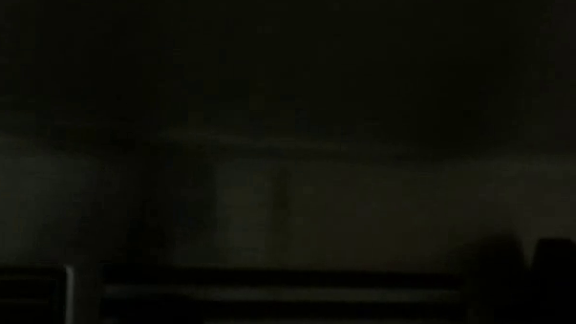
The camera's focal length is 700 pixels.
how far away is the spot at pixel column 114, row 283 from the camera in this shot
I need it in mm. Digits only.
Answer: 133
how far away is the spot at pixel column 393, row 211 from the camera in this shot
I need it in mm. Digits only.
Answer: 156
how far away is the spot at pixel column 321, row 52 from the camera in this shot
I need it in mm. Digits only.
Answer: 114
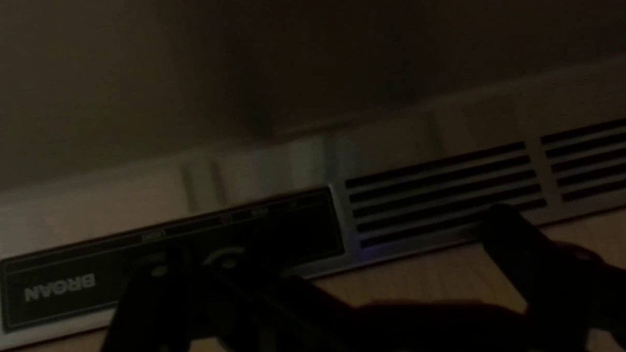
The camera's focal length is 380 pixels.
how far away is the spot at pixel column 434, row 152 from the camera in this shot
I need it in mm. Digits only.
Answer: 167
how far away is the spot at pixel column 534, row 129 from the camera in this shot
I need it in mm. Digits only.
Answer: 168
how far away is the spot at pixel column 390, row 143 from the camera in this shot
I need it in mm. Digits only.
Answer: 168
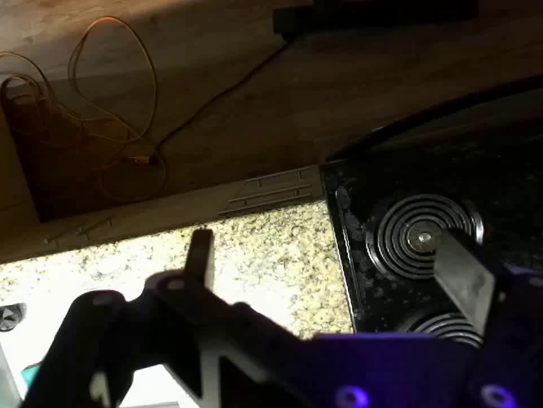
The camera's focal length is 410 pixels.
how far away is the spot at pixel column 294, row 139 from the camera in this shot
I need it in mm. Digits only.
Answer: 1631
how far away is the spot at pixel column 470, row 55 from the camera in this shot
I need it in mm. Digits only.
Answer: 1522
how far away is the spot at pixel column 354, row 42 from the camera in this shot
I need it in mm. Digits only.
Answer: 1542
